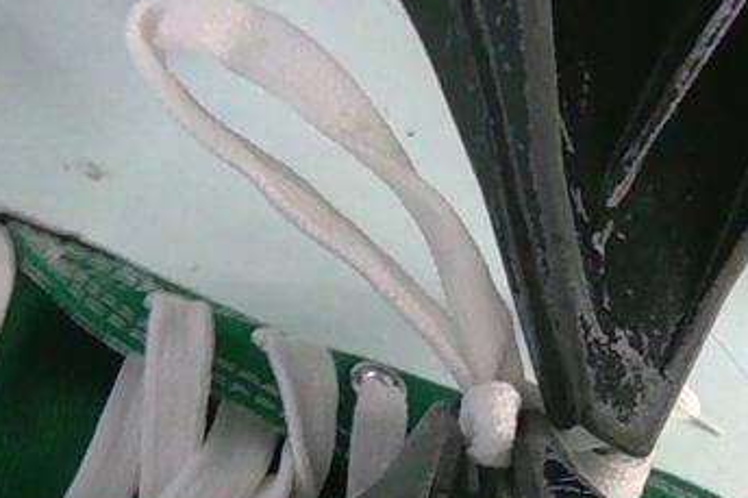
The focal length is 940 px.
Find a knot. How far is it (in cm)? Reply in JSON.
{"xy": [494, 401], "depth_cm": 13.3}
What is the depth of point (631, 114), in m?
0.134
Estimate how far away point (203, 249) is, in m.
0.209
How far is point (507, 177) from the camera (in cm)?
13.4
